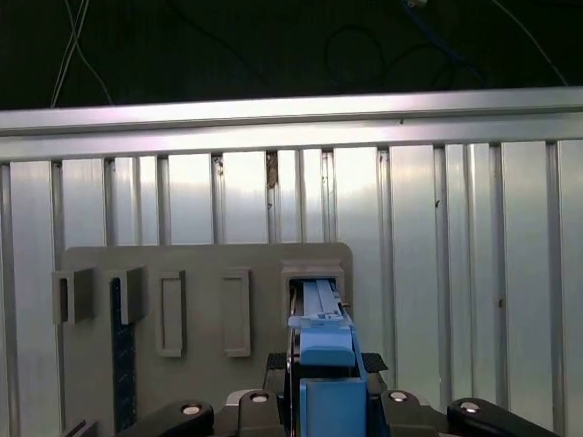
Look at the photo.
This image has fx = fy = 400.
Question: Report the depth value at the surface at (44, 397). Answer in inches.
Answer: 11.4

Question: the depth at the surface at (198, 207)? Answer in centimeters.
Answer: 28.6

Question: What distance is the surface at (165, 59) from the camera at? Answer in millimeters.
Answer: 1110

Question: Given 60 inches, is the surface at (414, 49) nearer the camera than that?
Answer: Yep.

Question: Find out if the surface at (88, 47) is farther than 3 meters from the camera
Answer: Nope.

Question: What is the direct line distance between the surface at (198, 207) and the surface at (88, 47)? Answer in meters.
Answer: 1.090

